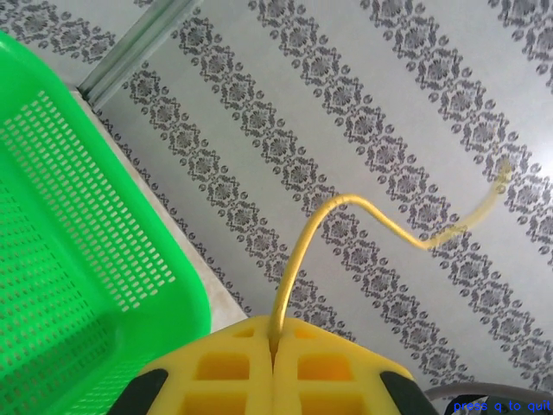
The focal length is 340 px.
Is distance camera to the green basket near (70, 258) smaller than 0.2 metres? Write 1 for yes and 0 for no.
0
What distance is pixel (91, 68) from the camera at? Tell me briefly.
Around 0.595 metres.
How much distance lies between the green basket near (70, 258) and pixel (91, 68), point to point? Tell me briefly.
Estimated: 0.402 metres.
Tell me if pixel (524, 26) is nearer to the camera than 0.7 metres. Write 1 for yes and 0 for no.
1
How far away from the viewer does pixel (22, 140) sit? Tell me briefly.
0.357 metres.
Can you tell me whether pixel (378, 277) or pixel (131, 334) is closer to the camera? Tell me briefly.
Pixel (131, 334) is nearer.
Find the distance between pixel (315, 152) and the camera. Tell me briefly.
Approximately 0.579 metres.
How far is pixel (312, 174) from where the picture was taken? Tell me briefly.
0.588 metres from the camera.
